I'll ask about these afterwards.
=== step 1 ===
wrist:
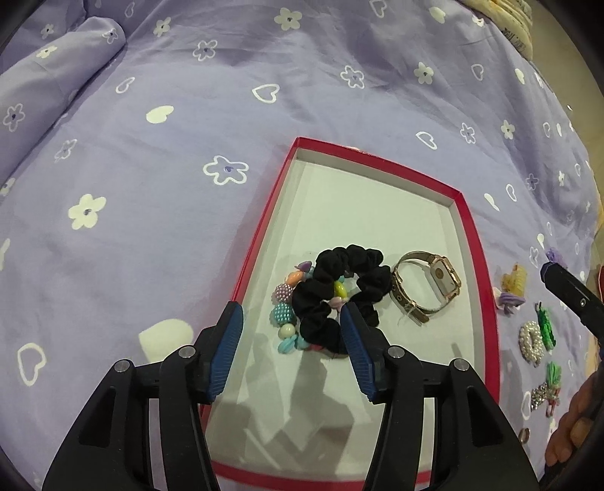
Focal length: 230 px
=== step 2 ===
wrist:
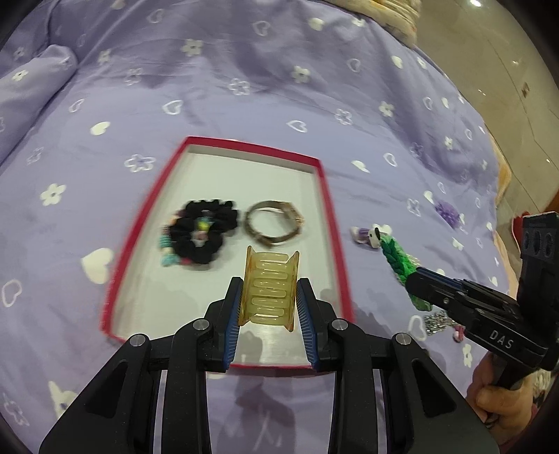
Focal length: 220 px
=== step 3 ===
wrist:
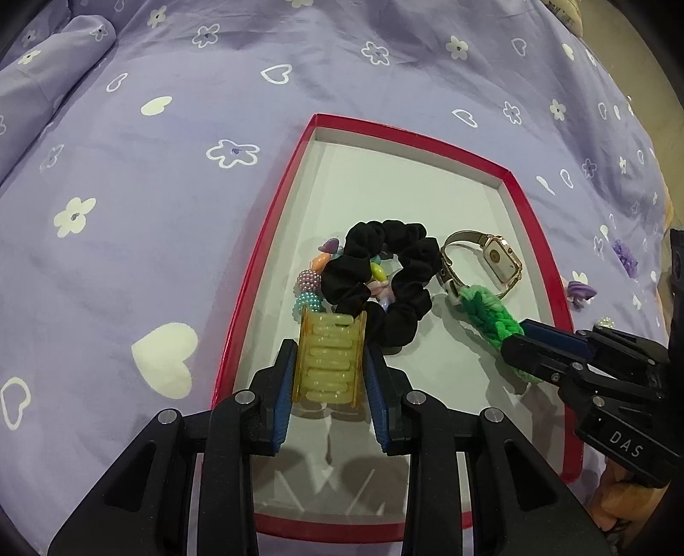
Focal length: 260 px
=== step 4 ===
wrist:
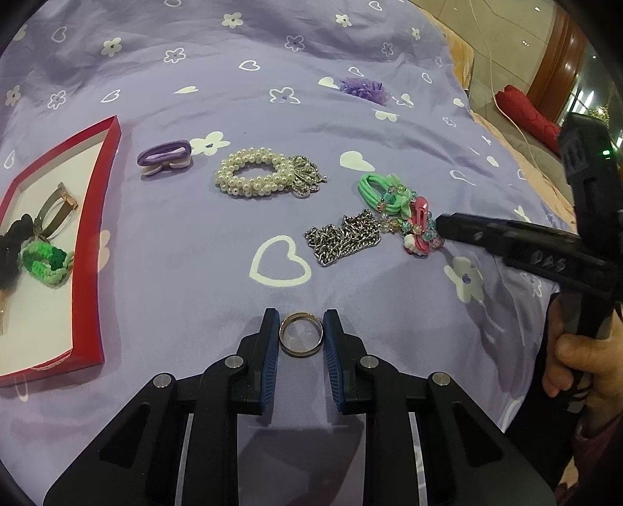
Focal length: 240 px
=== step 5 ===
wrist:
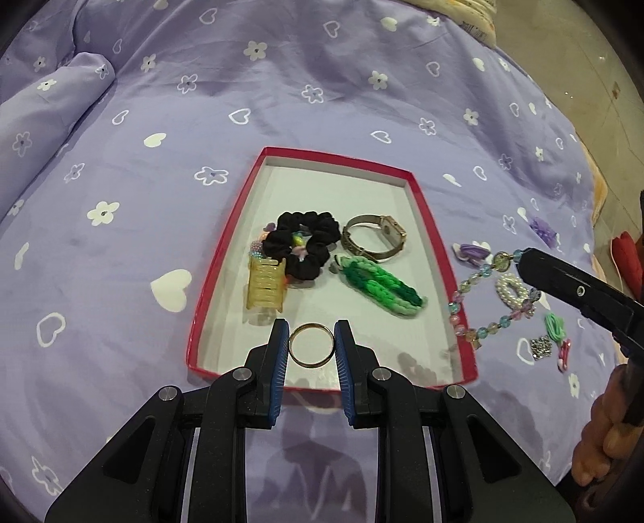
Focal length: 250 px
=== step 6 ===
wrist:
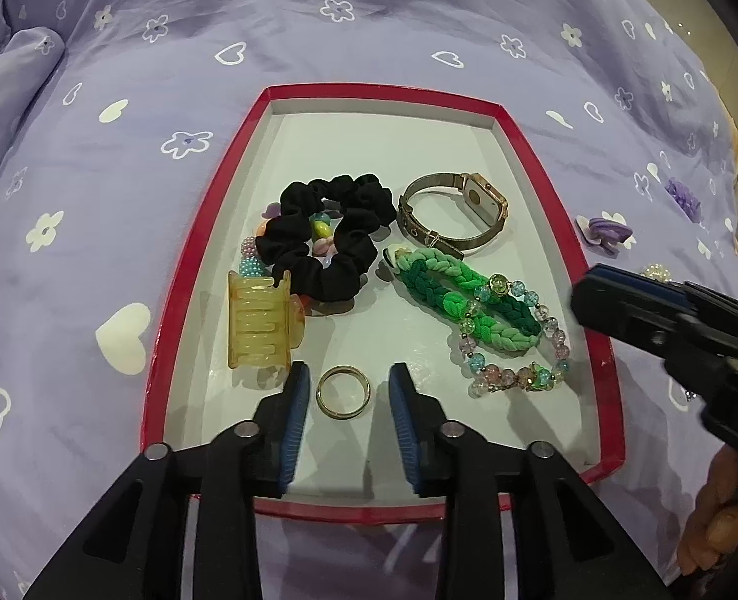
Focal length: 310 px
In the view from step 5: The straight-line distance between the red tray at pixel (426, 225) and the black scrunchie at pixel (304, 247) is 15.0 cm.
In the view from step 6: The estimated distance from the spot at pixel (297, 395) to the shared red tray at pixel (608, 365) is 14.7 cm.
